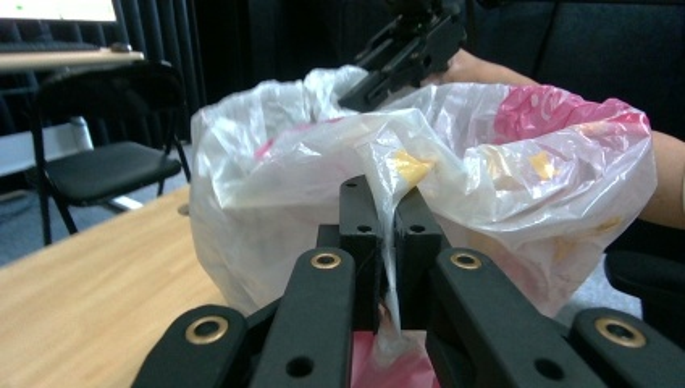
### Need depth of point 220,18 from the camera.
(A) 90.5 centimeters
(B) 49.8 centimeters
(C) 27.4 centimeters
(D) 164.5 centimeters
D

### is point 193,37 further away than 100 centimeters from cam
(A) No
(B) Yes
B

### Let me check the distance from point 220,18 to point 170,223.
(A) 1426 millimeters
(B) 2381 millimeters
A

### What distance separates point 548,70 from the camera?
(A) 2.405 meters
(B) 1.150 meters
B

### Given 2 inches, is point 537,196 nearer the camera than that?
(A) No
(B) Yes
A

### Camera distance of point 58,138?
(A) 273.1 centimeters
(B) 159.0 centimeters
B

